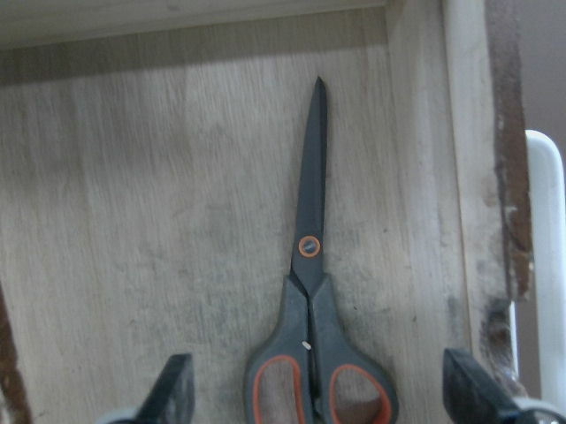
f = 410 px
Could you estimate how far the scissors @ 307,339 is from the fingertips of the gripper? 3.9 cm
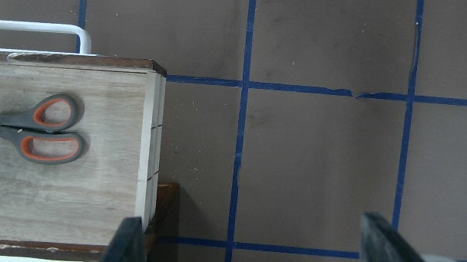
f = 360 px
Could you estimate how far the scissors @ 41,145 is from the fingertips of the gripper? 31.9 cm
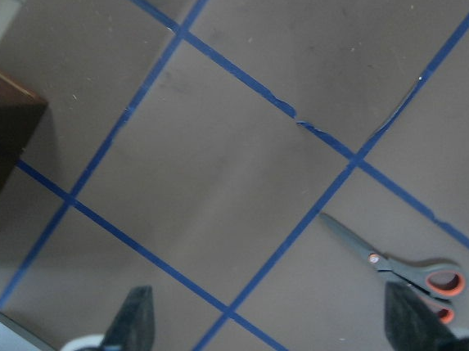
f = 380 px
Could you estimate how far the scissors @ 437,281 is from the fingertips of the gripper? 36.2 cm
